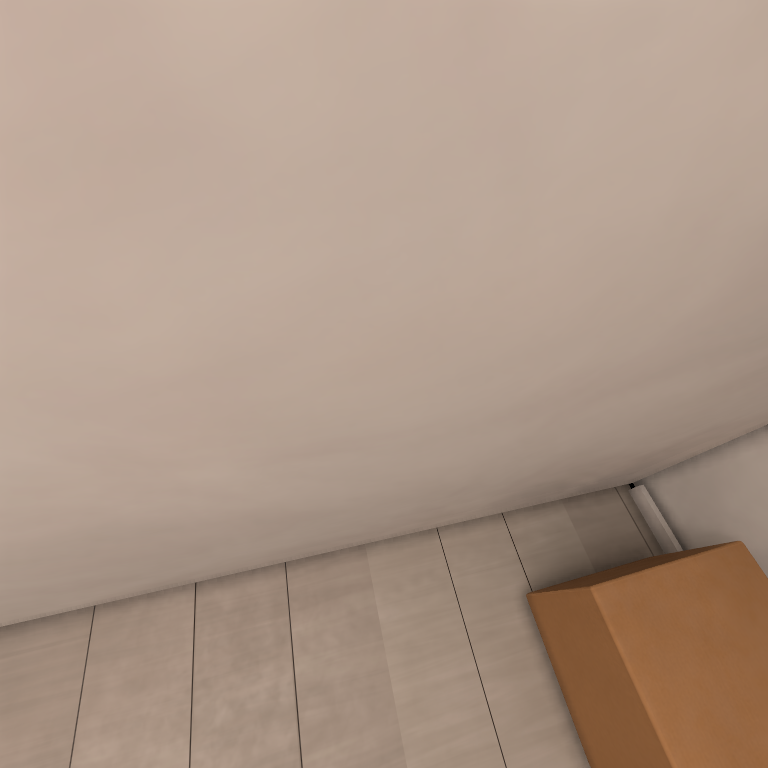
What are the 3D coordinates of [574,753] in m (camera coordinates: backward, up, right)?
(-0.842, -0.865, 0.446)

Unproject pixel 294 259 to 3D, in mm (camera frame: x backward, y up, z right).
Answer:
(-174, 60, -43)

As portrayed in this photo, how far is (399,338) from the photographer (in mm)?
246

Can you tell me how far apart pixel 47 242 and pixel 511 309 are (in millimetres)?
244

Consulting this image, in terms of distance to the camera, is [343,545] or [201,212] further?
[343,545]

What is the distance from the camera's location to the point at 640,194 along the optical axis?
0.189 meters

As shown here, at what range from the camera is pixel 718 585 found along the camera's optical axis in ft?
2.636

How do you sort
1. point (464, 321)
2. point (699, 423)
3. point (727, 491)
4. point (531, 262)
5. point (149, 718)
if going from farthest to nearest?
point (727, 491)
point (149, 718)
point (699, 423)
point (464, 321)
point (531, 262)

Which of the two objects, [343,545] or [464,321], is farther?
[343,545]

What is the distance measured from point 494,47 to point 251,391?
22.5cm

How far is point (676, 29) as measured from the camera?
129 millimetres

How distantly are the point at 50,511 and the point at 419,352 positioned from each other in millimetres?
394

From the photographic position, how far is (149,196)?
136mm

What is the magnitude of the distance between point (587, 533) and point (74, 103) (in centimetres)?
137.8

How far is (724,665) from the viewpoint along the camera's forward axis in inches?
28.29

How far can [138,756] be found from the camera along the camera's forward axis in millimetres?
738

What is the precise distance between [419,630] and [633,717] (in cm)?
45.5

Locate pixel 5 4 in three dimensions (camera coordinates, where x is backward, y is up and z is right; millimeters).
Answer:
(-91, 96, -96)

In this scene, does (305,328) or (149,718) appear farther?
(149,718)

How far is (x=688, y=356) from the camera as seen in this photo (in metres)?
0.393

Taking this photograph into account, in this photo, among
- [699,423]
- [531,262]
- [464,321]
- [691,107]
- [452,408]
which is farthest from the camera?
[699,423]

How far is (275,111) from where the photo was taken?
122mm

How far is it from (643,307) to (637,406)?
0.928 feet
